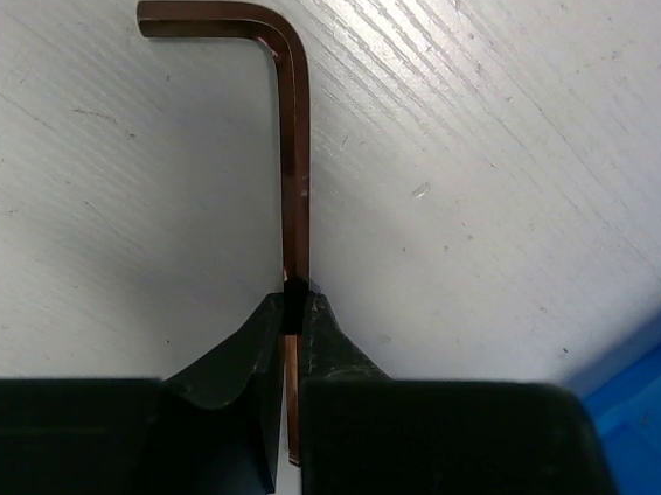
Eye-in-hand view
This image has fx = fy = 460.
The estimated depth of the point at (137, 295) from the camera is 14.3 cm.
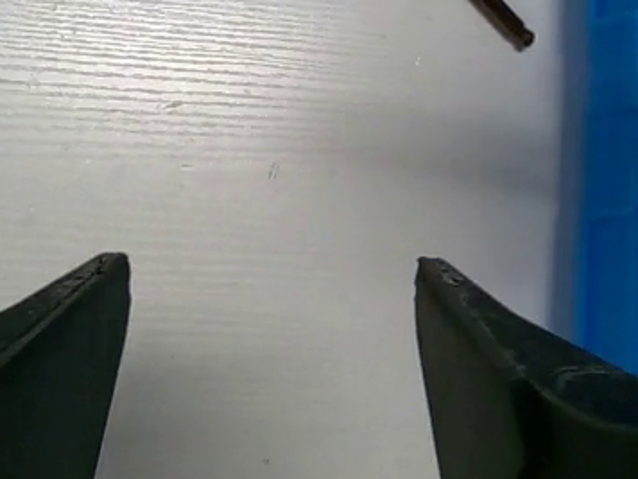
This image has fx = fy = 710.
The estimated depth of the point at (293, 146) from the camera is 29.5 cm.
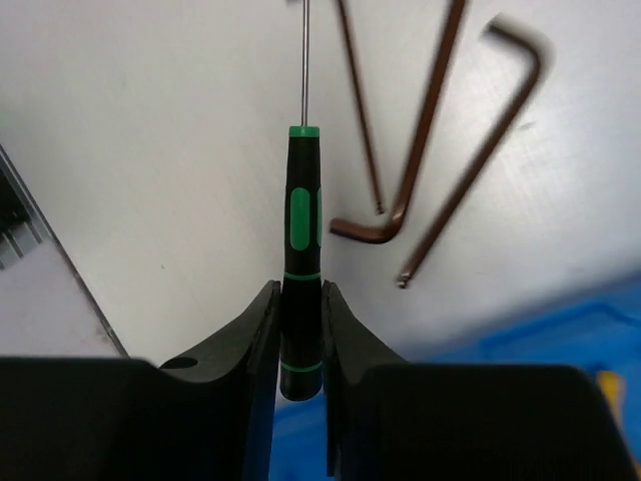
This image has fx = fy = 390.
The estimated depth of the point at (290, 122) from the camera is 25.5 cm.
